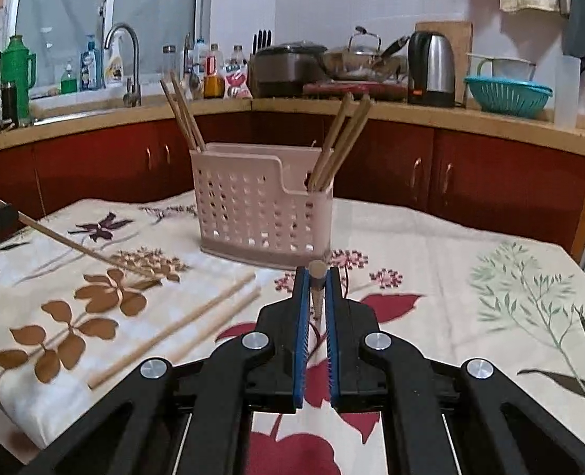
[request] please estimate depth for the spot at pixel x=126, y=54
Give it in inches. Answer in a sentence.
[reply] Measured from the camera, the spot at pixel x=126, y=54 is 49.0in away.
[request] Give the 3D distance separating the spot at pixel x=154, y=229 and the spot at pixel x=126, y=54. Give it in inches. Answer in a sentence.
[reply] The segment joining the spot at pixel x=154, y=229 and the spot at pixel x=126, y=54 has a length of 49.3in.
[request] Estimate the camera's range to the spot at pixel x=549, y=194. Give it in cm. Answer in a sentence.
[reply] The camera sees the spot at pixel x=549, y=194 at a depth of 51.5cm.
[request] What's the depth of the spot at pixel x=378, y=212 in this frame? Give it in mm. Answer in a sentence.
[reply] The spot at pixel x=378, y=212 appears at a camera distance of 634mm.
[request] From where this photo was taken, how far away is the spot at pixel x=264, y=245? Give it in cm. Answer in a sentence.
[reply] The camera sees the spot at pixel x=264, y=245 at a depth of 41.9cm.
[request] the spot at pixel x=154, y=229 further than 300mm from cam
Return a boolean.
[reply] true
